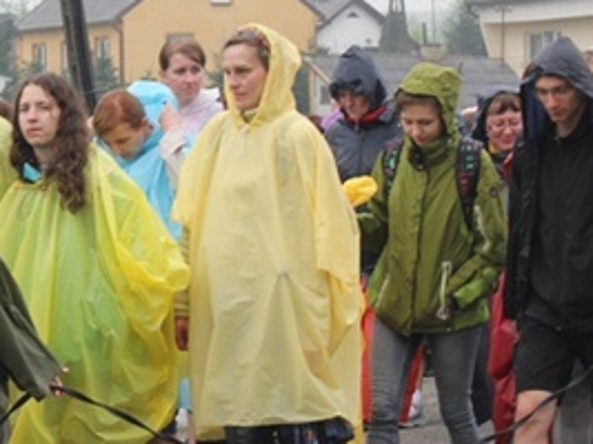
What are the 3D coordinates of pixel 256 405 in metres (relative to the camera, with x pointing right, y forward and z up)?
(-0.14, 7.27, -0.65)

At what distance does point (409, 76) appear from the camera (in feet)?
27.4

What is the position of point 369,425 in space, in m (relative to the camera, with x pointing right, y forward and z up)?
(0.29, 8.24, -0.81)

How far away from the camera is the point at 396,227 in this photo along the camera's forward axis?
8379 millimetres

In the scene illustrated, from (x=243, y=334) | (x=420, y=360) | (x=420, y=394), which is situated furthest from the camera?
(x=420, y=394)

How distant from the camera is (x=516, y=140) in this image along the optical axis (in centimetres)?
885

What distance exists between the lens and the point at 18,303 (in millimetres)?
6198

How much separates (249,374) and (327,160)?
820 millimetres

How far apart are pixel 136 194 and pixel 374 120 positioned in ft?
6.62

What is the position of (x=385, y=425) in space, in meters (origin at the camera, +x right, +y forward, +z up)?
(0.35, 8.21, -0.81)

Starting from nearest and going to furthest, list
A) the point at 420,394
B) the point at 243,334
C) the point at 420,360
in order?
1. the point at 243,334
2. the point at 420,360
3. the point at 420,394

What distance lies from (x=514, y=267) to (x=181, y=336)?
4.23 ft

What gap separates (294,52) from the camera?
24.9ft

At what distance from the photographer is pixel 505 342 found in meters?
9.28

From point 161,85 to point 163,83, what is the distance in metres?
0.35

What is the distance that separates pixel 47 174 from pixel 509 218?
1.78 metres

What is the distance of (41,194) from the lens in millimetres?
7608

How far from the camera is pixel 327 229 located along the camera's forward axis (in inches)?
292

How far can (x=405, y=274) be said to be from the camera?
8192 millimetres

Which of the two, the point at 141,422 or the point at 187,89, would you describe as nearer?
the point at 141,422

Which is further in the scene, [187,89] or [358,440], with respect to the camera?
[187,89]

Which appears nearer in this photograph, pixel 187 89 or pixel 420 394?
pixel 187 89

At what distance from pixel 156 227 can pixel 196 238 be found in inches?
6.8
